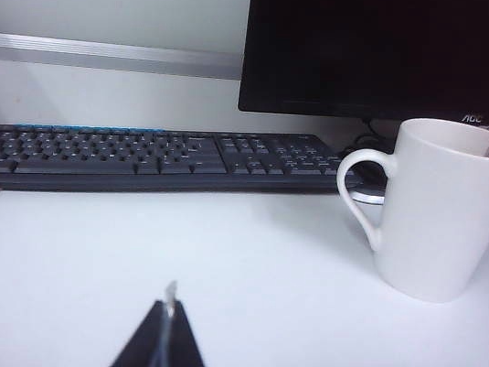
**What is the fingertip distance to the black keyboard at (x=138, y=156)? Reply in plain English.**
The straight-line distance between the gripper tips and the black keyboard at (x=138, y=156) is 35.3 cm.

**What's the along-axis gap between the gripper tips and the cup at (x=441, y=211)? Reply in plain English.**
To be level with the cup at (x=441, y=211), the gripper must still advance 16.7 cm.

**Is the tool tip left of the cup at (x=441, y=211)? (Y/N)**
Y

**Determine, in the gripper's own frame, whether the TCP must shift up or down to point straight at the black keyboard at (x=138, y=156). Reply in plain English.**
In the tool frame, the vertical direction toward the black keyboard at (x=138, y=156) is down.

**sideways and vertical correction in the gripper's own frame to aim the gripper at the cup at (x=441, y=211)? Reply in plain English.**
In the gripper frame, pointing the fingers straight at the cup at (x=441, y=211) calls for a shift of 16.6 cm right and 9.8 cm down.

